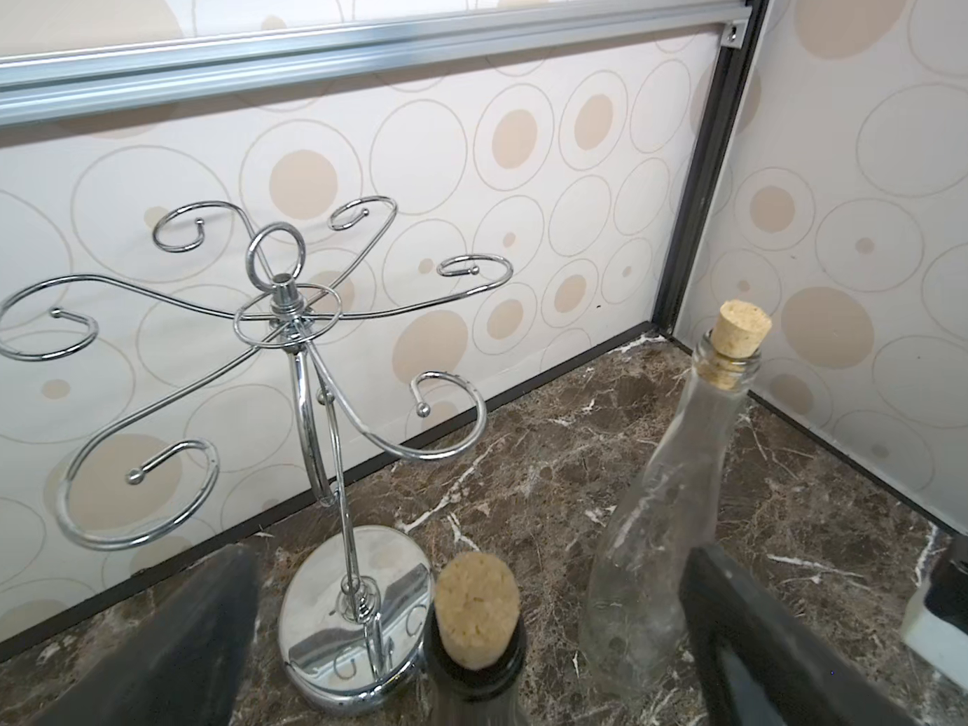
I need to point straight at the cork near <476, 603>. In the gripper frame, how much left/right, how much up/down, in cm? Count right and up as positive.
0.2, -3.2
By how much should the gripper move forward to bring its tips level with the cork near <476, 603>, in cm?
1.4
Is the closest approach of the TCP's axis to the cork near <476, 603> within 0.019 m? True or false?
False
